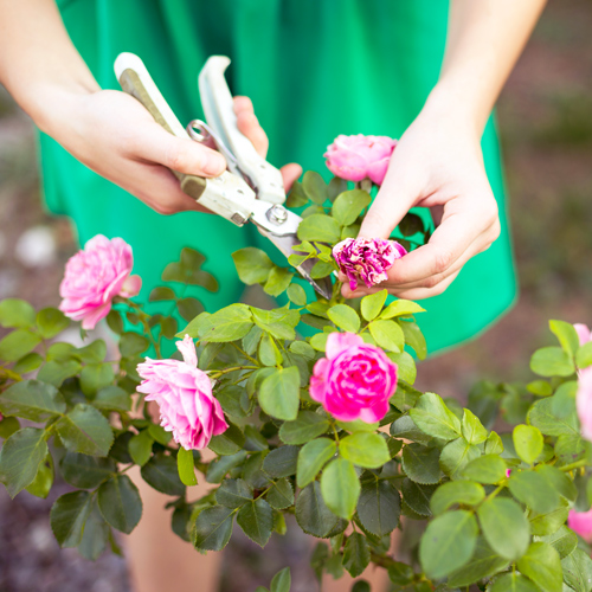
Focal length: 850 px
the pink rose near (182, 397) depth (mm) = 442
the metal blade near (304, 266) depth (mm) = 562
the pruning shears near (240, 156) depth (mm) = 621
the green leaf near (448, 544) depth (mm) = 405
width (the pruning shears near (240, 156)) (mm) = 57
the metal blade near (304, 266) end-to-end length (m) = 0.067
